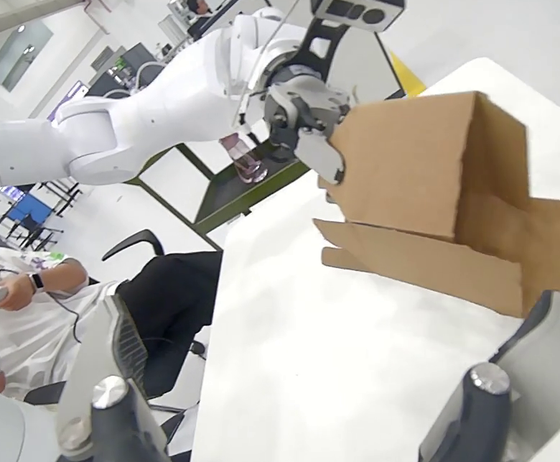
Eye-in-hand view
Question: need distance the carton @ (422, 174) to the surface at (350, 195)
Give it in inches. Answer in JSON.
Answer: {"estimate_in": 2}

